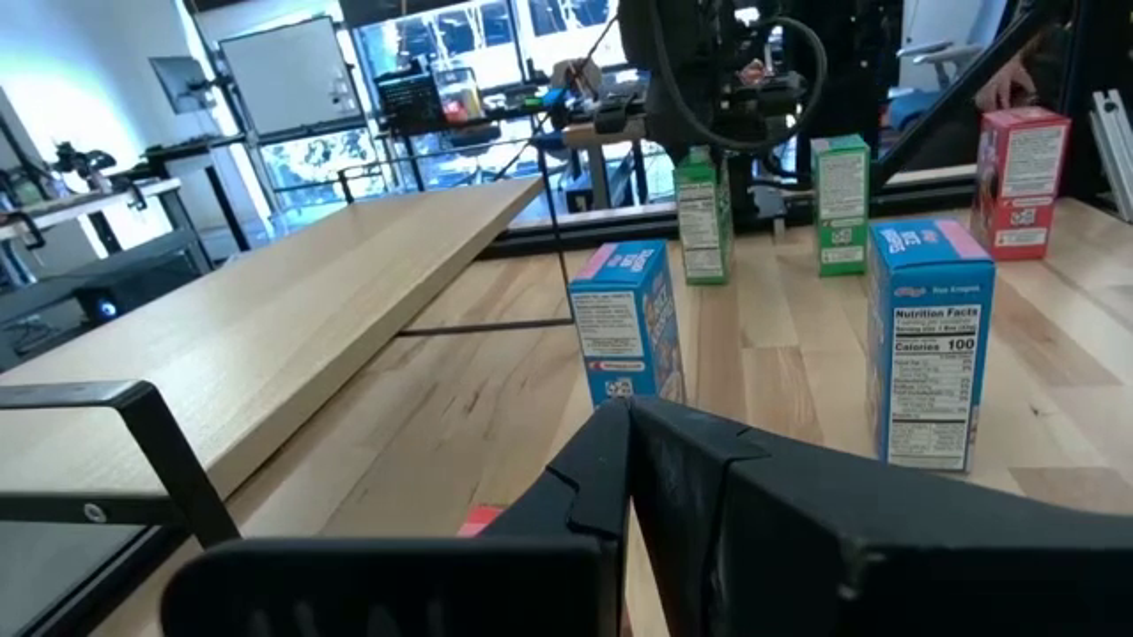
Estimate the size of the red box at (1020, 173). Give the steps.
Real size ≈ 12.8 cm
Edge pixels: (1010, 258), (1028, 109)
Size in pixels = sqrt((1028 - 1010)^2 + (258 - 109)^2) = 150 px
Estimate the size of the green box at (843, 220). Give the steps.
Real size ≈ 12.7 cm
Edge pixels: (840, 137), (846, 273)
Size in pixels = sqrt((846 - 840)^2 + (273 - 137)^2) = 136 px
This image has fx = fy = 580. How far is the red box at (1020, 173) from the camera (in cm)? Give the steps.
Depth = focal length * real size / size in pixels = 580 * 12.8 / 150 = 49.5 cm
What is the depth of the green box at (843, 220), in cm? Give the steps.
Depth = focal length * real size / size in pixels = 580 * 12.7 / 136 = 54.2 cm
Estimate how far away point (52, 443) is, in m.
0.204
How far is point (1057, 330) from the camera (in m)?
0.408
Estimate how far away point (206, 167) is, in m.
3.633
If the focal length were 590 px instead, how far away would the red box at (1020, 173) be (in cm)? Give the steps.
Depth = focal length * real size / size in pixels = 590 * 12.8 / 150 = 50.3 cm
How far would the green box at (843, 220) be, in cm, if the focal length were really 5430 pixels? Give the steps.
Depth = focal length * real size / size in pixels = 5430 * 12.7 / 136 = 507.1 cm
